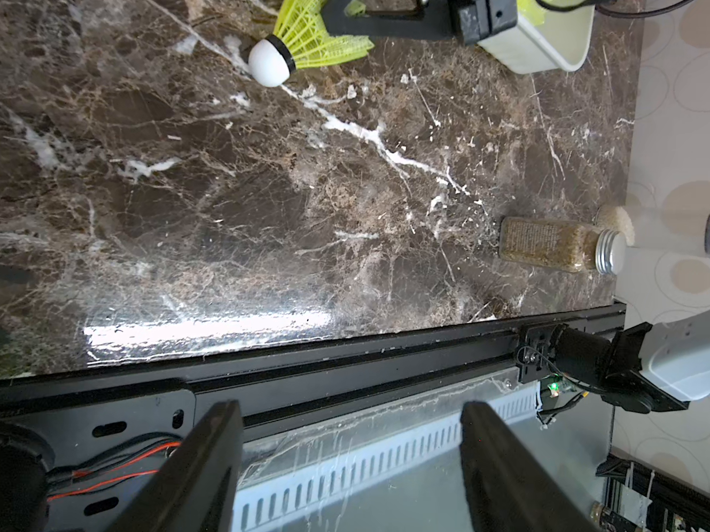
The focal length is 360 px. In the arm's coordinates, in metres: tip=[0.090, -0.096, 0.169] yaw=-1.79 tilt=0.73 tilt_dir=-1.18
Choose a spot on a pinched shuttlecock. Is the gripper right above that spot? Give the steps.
Pinched shuttlecock: pixel (298, 45)
Spot straight below the gripper: (194, 281)
Gap right in the picture ≈ 0.061 m
Gap up in the picture ≈ 0.141 m
Picture right, in the arm's axes = (cos(yaw), sin(yaw)) = (cos(-1.79), sin(-1.79)) = (-0.217, -0.976)
Picture up, in the arm's axes = (-sin(yaw), cos(yaw)) = (0.976, -0.217)
Move = gap right × picture right + gap up × picture up = 0.061 × (-0.217, -0.976) + 0.141 × (0.976, -0.217) = (0.124, -0.090) m
Goal = tip + move = (0.090, -0.096) + (0.124, -0.090) = (0.214, -0.186) m
Distance to move = √(0.124² + (-0.090)²) = 0.153 m
Lined up (within 0.02 m)? 0.153 ≥ 0.02, so no
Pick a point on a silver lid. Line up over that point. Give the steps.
Silver lid: pixel (612, 245)
Spot straight below the gripper: (194, 281)
Gap right in the picture ≈ 0.357 m
Gap up in the picture ≈ 0.002 m
Picture right, in the arm's axes = (cos(yaw), sin(yaw)) = (cos(-1.79), sin(-1.79)) = (-0.217, -0.976)
Picture up, in the arm's axes = (-sin(yaw), cos(yaw)) = (0.976, -0.217)
Move = gap right × picture right + gap up × picture up = 0.357 × (-0.217, -0.976) + 0.002 × (0.976, -0.217) = (-0.076, -0.349) m
Goal = tip + move = (0.090, -0.096) + (-0.076, -0.349) = (0.014, -0.445) m
Distance to move = √((-0.076)² + (-0.349)²) = 0.357 m
Lined up before moving (within 0.02 m)? 0.357 ≥ 0.02, so no
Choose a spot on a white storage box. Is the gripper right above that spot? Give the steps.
White storage box: pixel (530, 49)
Spot straight below the gripper: (194, 281)
Gap right in the picture ≈ 0.303 m
Gap up in the picture ≈ 0.180 m
Picture right, in the arm's axes = (cos(yaw), sin(yaw)) = (cos(-1.79), sin(-1.79)) = (-0.217, -0.976)
Picture up, in the arm's axes = (-sin(yaw), cos(yaw)) = (0.976, -0.217)
Move = gap right × picture right + gap up × picture up = 0.303 × (-0.217, -0.976) + 0.180 × (0.976, -0.217) = (0.110, -0.335) m
Goal = tip + move = (0.090, -0.096) + (0.110, -0.335) = (0.200, -0.431) m
Distance to move = √(0.110² + (-0.335)²) = 0.353 m
Lined up (within 0.02 m)? 0.353 ≥ 0.02, so no
